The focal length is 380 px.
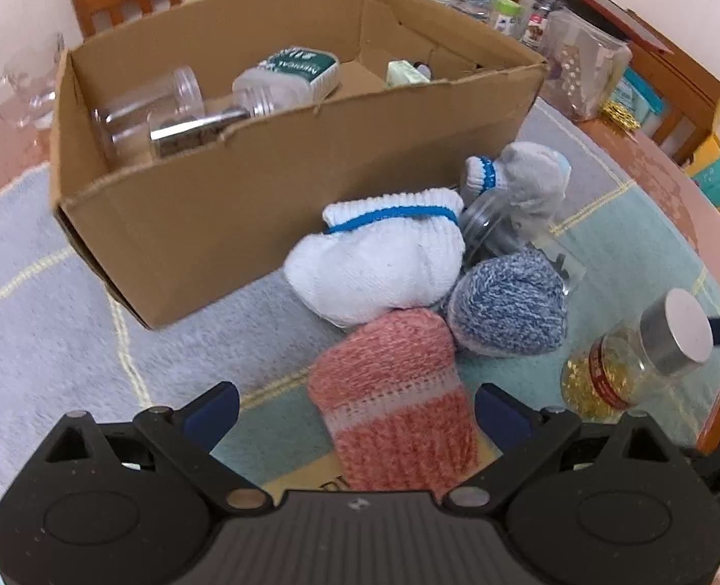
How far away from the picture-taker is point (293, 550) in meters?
0.046

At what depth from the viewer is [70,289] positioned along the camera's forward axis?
19.5 cm

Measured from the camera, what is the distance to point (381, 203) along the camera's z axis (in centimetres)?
17.9

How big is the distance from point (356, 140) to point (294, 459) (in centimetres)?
15.3

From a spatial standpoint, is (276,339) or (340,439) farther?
(276,339)

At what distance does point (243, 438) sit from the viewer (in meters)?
0.171

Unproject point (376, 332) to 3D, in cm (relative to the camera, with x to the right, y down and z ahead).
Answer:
(0.7, 1.6, 15.4)

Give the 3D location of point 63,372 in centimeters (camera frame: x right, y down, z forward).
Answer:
(-17.3, 4.6, 16.8)

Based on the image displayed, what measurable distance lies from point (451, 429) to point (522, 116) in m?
0.218

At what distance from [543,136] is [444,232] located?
10.03 inches

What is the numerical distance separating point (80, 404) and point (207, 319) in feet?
0.305

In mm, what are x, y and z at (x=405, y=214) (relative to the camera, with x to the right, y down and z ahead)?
(21, -37, 175)

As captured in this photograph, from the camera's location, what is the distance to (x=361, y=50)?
350 mm

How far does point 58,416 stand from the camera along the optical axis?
15.5 centimetres

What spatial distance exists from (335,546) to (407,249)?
132 millimetres

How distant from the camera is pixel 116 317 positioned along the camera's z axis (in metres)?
0.191

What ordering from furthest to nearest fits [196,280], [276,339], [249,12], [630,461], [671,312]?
[249,12] > [276,339] > [196,280] > [671,312] > [630,461]

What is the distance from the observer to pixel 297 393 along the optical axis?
0.609 ft

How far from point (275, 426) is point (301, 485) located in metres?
0.032

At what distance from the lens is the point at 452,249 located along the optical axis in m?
0.172

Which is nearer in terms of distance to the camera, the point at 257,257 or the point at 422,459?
the point at 422,459

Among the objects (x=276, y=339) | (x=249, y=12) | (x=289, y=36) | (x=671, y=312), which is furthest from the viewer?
(x=289, y=36)

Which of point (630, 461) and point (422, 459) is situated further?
point (422, 459)
